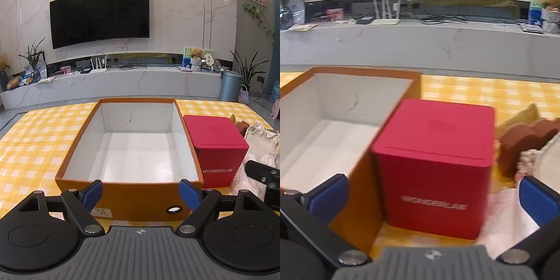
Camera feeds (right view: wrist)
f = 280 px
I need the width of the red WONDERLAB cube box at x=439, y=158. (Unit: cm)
10.6cm
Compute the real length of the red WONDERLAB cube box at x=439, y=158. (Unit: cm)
15.1cm
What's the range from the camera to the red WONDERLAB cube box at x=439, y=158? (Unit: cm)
23.9cm
